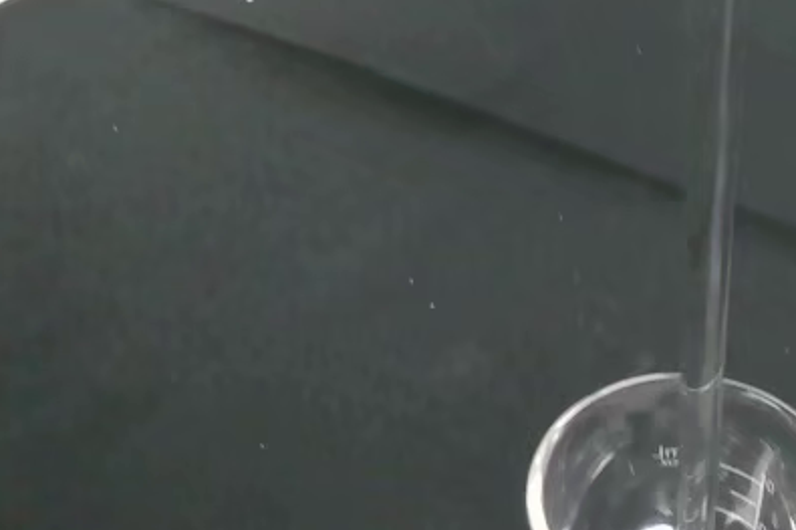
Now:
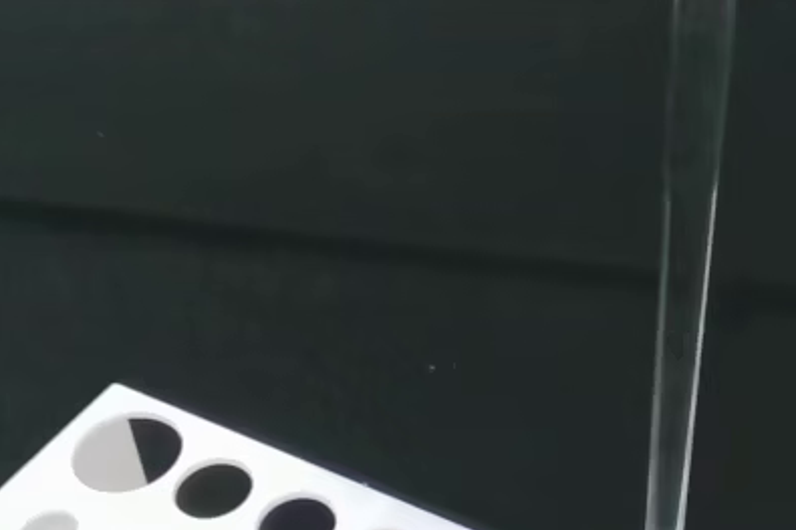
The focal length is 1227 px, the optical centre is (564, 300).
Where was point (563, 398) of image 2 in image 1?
out of view
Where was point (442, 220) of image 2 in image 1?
out of view
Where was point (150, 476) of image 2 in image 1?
out of view
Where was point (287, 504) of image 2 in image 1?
out of view
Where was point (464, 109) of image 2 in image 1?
out of view
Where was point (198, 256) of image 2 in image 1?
out of view
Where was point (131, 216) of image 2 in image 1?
out of view
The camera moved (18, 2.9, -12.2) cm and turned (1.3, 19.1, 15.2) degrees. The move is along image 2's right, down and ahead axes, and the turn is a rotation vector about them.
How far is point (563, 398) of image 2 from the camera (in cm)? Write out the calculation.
Same point in image 1: out of view, so can't triangulate
Estimated depth ≈ 51.2 cm
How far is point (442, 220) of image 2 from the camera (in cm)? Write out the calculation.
Same point in image 1: out of view, so can't triangulate
Estimated depth ≈ 59.4 cm
